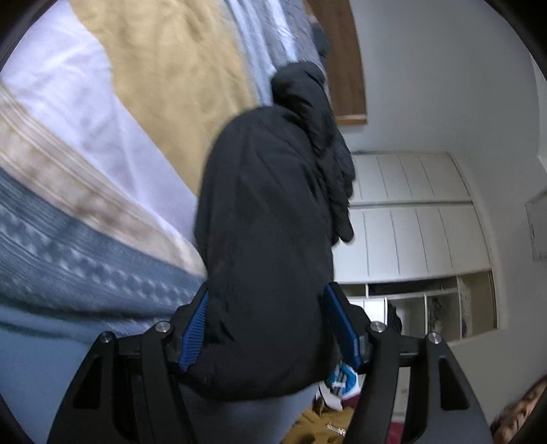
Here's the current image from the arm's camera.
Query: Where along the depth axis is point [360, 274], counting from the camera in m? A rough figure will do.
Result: About 1.7 m
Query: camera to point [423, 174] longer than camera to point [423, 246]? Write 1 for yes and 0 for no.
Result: 1
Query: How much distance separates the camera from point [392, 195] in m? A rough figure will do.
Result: About 1.9 m
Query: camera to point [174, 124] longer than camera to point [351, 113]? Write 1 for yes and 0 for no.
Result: 0
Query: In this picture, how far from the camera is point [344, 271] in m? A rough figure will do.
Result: About 1.8 m
